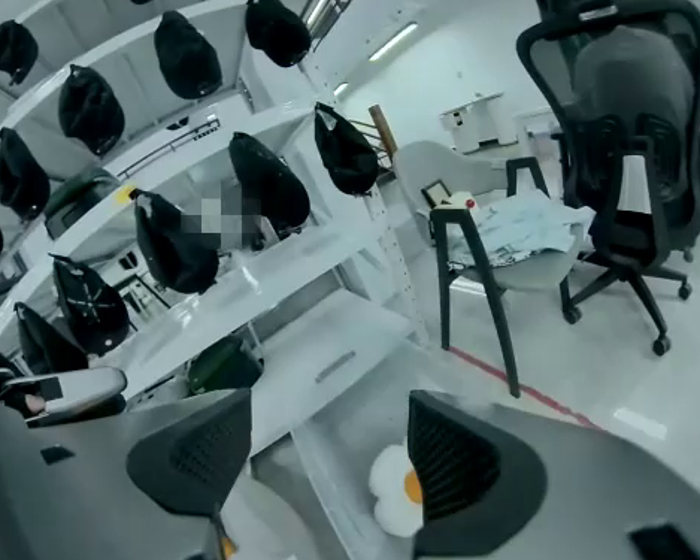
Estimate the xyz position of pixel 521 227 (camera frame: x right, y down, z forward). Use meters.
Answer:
(0.470, -0.141, 0.538)

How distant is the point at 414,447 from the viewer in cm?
8.1

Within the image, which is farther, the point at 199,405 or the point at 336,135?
the point at 336,135

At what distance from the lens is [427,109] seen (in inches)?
135.84

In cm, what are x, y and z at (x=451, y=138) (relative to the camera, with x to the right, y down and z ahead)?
(187.1, -253.6, 355.4)

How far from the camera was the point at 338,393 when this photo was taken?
0.750 meters

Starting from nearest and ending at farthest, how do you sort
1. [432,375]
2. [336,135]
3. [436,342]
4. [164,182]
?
1. [164,182]
2. [336,135]
3. [432,375]
4. [436,342]

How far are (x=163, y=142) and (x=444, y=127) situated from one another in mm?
4215

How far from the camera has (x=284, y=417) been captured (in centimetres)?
69.4

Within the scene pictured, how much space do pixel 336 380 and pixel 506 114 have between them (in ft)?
14.039

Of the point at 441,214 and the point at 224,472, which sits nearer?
the point at 224,472

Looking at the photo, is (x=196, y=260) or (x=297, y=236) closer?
(x=196, y=260)

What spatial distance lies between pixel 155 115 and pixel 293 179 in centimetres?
88.6

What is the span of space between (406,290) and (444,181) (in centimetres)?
42.6

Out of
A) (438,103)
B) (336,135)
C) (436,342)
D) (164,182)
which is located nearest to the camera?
(164,182)

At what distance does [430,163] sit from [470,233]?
1.375ft

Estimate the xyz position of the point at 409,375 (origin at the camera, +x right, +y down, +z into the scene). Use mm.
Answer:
(226, 353, 796)

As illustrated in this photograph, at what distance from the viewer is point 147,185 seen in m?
0.360

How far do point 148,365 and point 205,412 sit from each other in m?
0.642

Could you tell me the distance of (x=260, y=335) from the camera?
1164 millimetres

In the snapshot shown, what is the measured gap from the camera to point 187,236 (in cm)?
39.8

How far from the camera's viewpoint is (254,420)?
2.346 ft

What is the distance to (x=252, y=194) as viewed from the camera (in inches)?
17.45
